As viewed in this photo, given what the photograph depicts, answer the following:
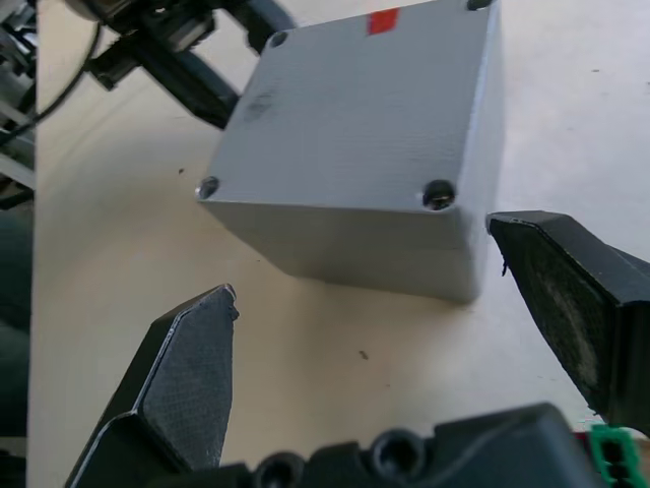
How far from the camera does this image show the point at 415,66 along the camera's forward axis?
11.7cm

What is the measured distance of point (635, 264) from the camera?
0.067 metres

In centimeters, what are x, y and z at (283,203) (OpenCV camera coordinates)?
(-1.2, -1.0, 11.4)

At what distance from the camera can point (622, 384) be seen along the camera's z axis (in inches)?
2.54

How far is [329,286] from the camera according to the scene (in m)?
0.169

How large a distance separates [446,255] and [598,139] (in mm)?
91

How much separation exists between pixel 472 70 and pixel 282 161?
0.195 ft

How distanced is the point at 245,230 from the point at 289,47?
71mm

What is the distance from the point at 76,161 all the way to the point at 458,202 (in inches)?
12.80

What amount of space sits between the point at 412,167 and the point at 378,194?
1.1cm

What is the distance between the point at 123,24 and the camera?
16.4 centimetres

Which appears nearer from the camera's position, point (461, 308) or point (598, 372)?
point (598, 372)

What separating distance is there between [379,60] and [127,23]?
113mm

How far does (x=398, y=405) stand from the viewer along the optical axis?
0.139 m

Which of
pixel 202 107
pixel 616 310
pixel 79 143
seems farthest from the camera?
pixel 79 143

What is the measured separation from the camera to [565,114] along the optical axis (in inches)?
6.39

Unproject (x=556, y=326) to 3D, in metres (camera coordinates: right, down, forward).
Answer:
(0.046, 0.017, 0.079)

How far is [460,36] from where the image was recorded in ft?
0.378

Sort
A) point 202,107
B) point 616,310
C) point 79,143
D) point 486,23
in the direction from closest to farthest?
point 616,310, point 486,23, point 202,107, point 79,143

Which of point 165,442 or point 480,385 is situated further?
point 480,385

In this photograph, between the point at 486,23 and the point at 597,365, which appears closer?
the point at 597,365

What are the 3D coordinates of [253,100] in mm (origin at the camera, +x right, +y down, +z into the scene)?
(-26, -51, 144)

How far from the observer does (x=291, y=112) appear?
0.131 metres
